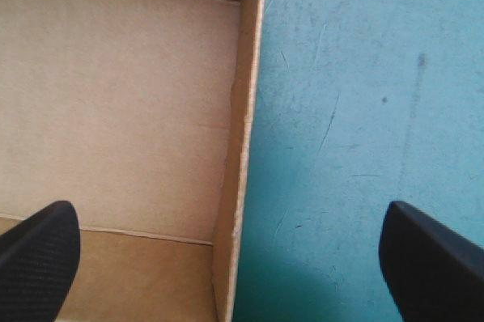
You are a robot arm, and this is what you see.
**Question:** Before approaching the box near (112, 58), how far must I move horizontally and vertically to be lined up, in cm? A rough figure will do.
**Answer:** Left by 8 cm, up by 1 cm.

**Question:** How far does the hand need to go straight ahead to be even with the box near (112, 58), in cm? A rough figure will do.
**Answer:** 19 cm.

